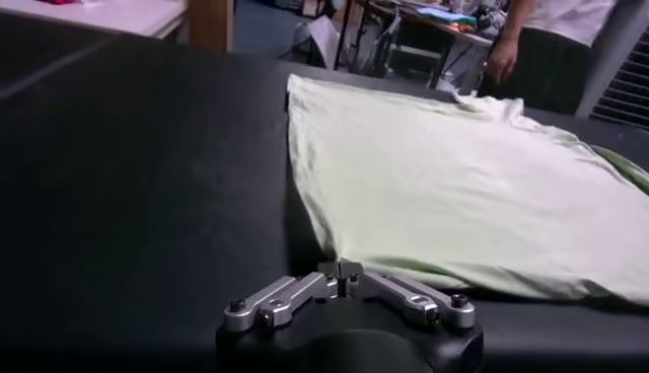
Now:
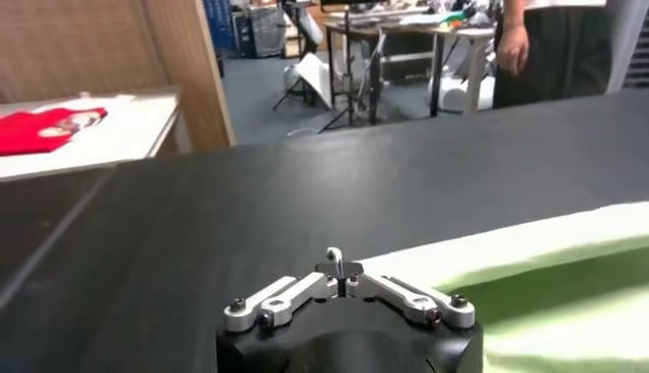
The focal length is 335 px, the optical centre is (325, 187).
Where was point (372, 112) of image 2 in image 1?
hidden
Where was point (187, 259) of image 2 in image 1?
[169, 110]
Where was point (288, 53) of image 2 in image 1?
[305, 11]
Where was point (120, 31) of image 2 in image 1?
out of view
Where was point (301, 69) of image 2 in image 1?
[313, 28]
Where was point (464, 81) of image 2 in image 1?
[458, 87]
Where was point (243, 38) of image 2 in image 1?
out of view
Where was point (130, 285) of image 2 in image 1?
[119, 112]
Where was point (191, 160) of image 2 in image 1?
[189, 50]
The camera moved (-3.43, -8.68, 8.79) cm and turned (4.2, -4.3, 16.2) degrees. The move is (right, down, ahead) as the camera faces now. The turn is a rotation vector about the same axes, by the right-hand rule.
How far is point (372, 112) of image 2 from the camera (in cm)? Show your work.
Same point in image 1: hidden, so can't triangulate
Depth by eye ≈ 237.1 cm
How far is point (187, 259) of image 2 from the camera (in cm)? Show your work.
Same point in image 1: (169, 110)
Lens distortion: small
Corrected for the turn = (169, 110) rotated by (-4.2, 4.3, -16.2) degrees = (188, 178)
Disparity in y = 178 - 259 = -81 px
Pixels from centre = 178 - 187 = -9 px
Depth = (focal length × move down - pixels from centre × move ahead) / disparity = (335 × (-8.68) - (-9) × 8.79) / (-81) = (-2907.8 - (-79.11)) / (-81) = -2828.69 / (-81) = 34.9 cm
